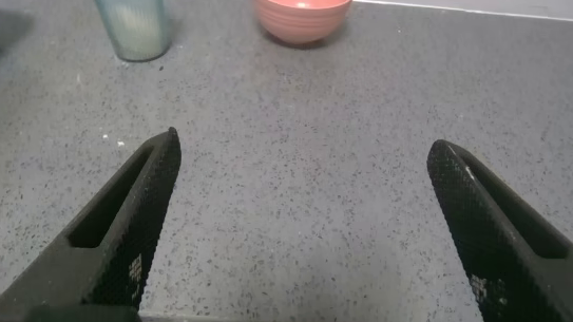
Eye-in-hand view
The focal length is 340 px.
[INFO] the spot at pixel (184, 195) depth value: 0.31m
[INFO] range the spot at pixel (521, 308) to the spot at pixel (184, 195): 0.27m
[INFO] the spot at pixel (392, 115) z-depth: 0.41m
[INFO] the spot at pixel (81, 50) / the spot at pixel (106, 110) distance: 0.14m
